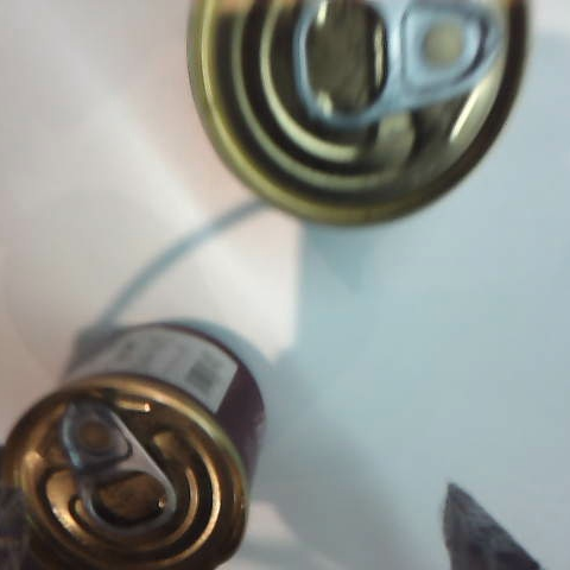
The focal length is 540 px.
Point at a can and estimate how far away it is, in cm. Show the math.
Pixel: (346, 127)
Edges: (198, 112), (508, 112)
Size in the image = 508 - 198 = 310 px
True size ~ 5.2 cm
Distance = focal length * true size / size in the image = 540 * 5.2 / 310 = 9.1 cm
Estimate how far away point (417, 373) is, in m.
0.140
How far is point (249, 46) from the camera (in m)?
0.092
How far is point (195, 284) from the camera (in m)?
0.140
